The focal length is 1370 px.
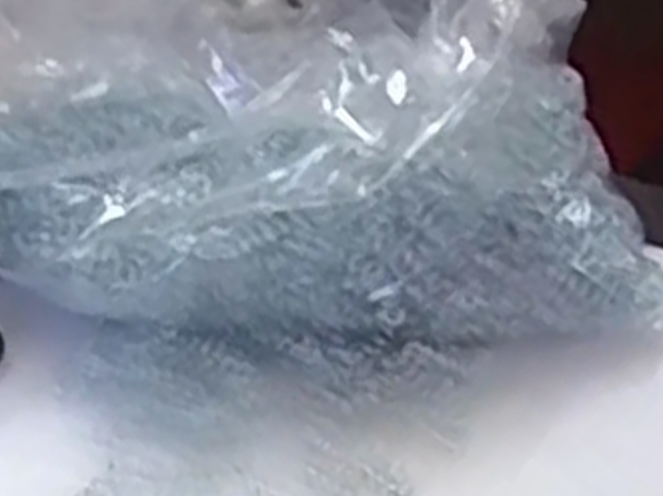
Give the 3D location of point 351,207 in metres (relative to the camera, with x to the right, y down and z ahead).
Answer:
(0.006, -0.012, 0.409)

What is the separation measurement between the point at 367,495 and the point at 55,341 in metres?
0.123

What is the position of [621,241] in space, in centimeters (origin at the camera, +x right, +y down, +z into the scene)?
(9.1, -0.2, 43.6)

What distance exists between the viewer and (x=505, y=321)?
43.0 cm

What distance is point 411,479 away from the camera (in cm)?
39.5

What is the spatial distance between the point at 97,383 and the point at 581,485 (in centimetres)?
15.2

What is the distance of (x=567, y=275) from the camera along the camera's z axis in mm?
429

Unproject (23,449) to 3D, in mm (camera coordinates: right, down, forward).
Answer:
(-95, 62, 416)

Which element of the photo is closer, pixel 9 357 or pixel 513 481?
pixel 513 481

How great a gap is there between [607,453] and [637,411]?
0.021 meters

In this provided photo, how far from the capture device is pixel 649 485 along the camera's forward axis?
16.36 inches

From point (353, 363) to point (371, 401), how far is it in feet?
0.049

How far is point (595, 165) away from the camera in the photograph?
0.441 metres

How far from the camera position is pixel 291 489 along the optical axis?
1.288 feet

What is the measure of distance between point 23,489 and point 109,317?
0.066 metres

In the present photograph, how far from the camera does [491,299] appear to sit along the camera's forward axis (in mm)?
425

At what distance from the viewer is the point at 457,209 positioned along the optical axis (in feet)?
1.362

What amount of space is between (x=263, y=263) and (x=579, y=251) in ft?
0.320

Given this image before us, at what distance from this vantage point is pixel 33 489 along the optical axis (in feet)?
1.314

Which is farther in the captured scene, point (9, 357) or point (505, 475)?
point (9, 357)
